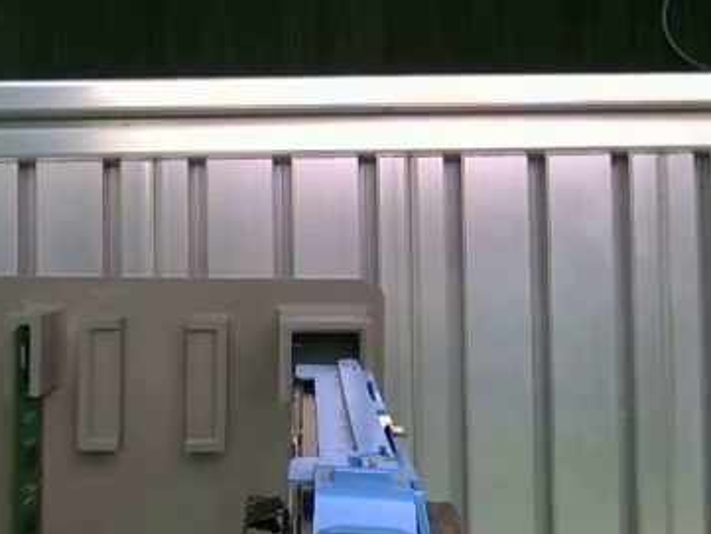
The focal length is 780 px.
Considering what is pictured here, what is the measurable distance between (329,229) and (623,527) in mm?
195

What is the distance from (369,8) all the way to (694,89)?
861 mm

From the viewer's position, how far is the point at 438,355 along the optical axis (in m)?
0.370

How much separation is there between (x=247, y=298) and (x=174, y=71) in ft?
2.875

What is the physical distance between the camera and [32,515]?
342 millimetres

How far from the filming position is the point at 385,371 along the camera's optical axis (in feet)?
1.210

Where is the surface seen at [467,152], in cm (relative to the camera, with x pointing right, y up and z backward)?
(5.2, 5.4, -36.8)

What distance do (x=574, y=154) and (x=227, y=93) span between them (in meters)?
0.165

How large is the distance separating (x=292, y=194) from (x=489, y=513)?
174mm

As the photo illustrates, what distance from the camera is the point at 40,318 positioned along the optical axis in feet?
1.079

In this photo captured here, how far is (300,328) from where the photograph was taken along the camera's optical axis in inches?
12.76

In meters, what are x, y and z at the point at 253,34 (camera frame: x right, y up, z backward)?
(-0.155, 0.352, -1.149)

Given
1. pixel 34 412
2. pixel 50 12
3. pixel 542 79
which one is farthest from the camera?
pixel 50 12

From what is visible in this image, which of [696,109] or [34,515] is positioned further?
[696,109]

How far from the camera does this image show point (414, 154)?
0.366 meters

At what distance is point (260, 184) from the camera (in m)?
0.360

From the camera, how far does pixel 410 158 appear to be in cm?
36.6

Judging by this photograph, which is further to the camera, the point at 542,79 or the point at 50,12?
the point at 50,12

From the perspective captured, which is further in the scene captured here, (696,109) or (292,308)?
(696,109)

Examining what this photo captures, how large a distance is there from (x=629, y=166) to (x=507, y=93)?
0.222ft

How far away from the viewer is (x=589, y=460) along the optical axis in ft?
1.242

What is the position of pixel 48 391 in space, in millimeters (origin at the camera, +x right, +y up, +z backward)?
(-135, -54, -338)

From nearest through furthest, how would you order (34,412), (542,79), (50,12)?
(34,412), (542,79), (50,12)
